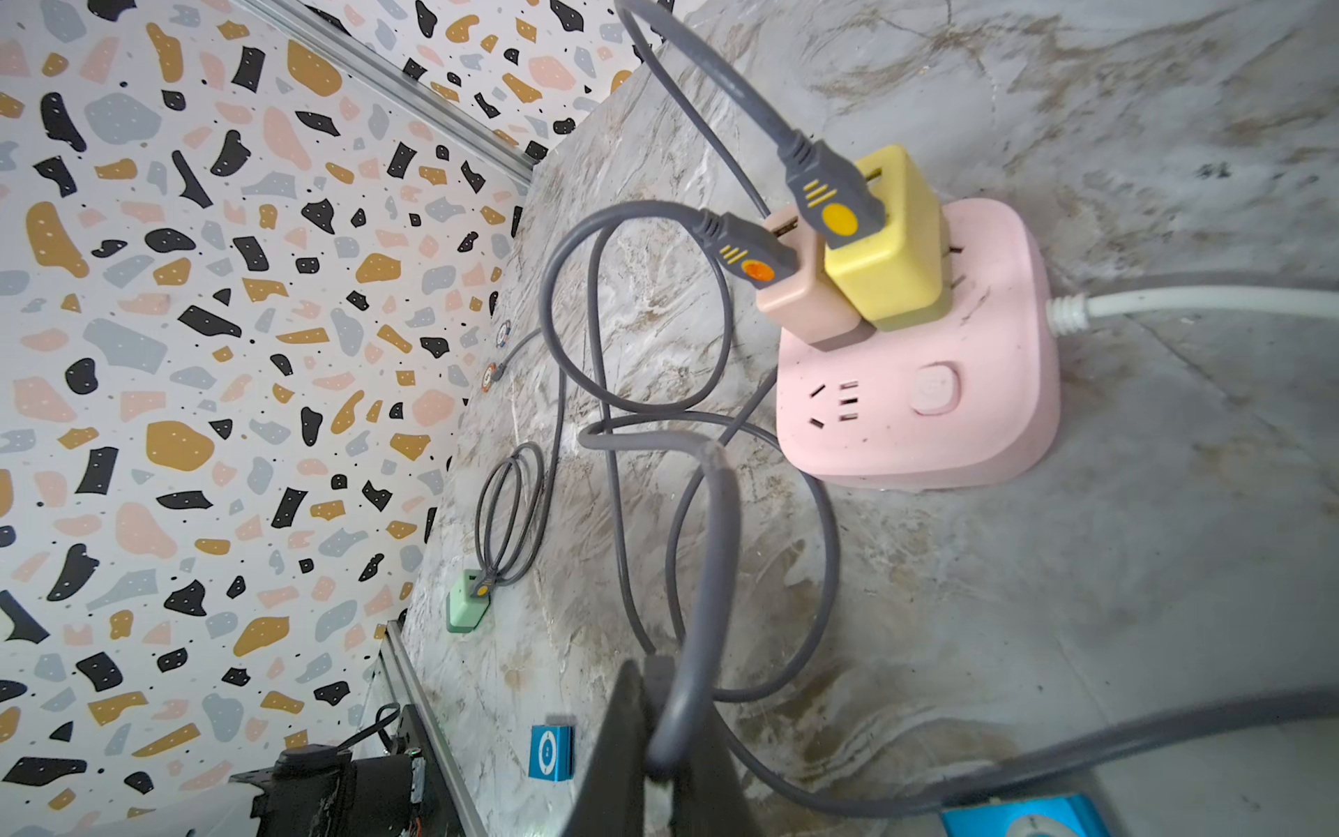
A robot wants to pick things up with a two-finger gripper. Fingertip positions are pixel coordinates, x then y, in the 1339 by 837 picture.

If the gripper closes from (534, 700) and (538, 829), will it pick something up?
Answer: No

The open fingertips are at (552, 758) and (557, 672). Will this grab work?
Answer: No

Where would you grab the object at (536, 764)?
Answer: [[553, 799], [558, 707]]

